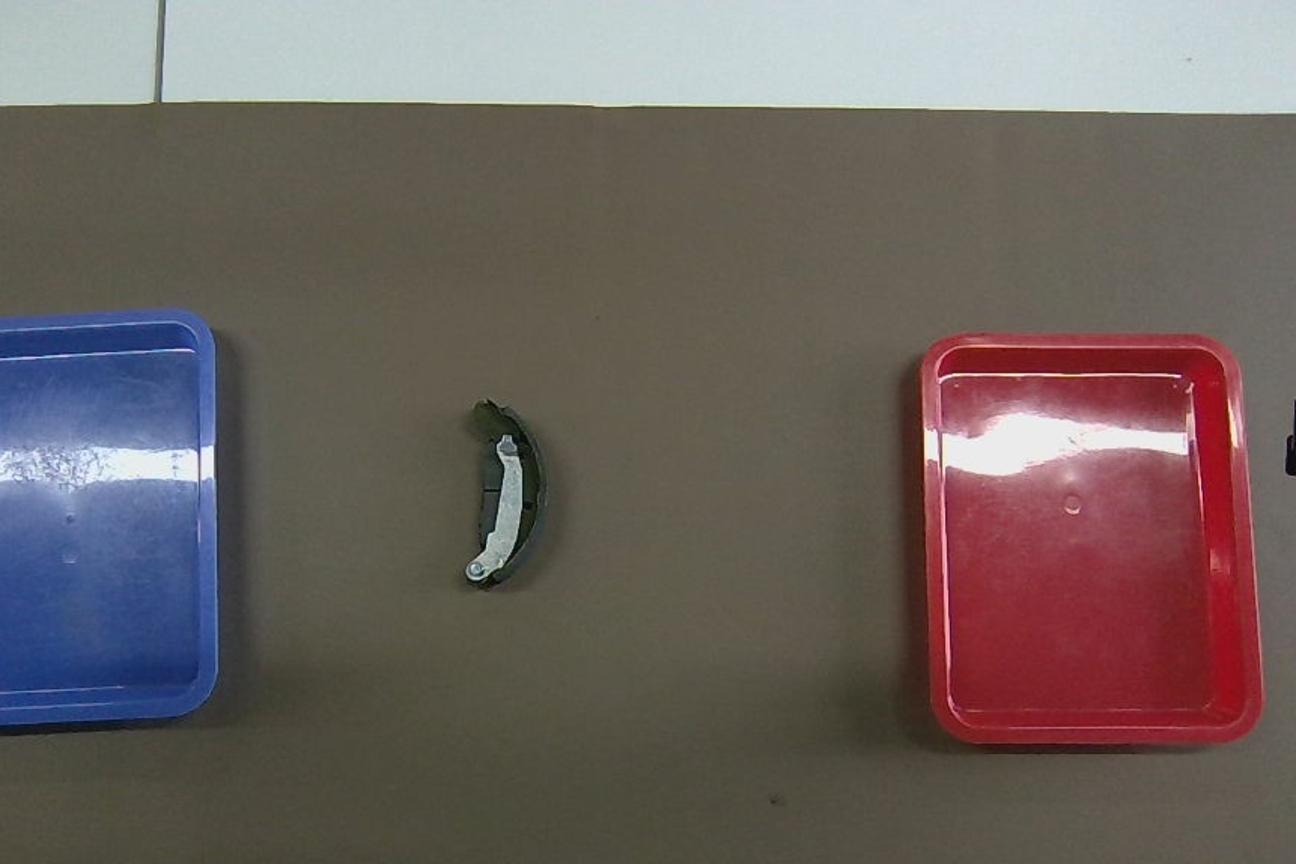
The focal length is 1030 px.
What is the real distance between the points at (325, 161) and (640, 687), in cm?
52.6
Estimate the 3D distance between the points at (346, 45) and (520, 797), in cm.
66.9
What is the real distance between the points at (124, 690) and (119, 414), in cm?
23.2
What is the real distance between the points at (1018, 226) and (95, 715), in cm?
86.6
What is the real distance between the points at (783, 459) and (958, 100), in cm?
35.8
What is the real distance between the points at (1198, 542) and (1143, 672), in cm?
11.7
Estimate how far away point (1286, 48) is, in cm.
91.3
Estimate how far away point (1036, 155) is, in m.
0.90
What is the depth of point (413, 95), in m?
0.91
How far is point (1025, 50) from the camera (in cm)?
91.1
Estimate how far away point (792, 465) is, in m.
0.87
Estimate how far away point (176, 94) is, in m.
0.91
